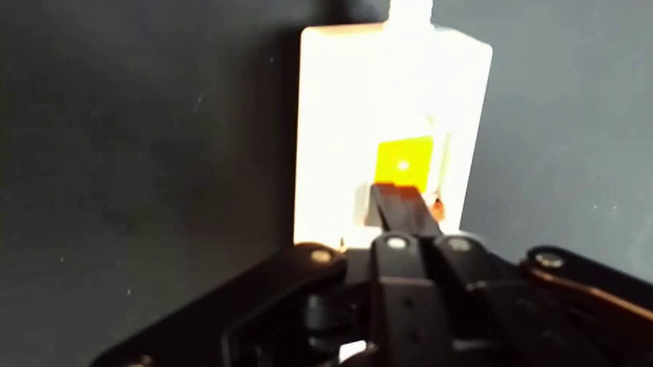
Q: How far away from the viewer does the spot at pixel <199, 228> sit, in centimetres? No need to be exact. Use a full sentence.
A: The range from the camera to the spot at pixel <199, 228> is 22 cm.
Q: What's the depth to the small four-sided switch located at <404, 160>, in centimetres? No need to be exact. Use a full sentence.
A: The range from the camera to the small four-sided switch located at <404, 160> is 18 cm.
Q: Looking at this photo, what's the depth of the spot at pixel <393, 204>, in centimetres? No need to be exact. Use a full sentence.
A: The range from the camera to the spot at pixel <393, 204> is 15 cm.
Q: Quick one: depth of the spot at pixel <510, 116>, in centimetres? No need to be exact. Use a full sentence.
A: From the viewpoint of this photo, the spot at pixel <510, 116> is 26 cm away.
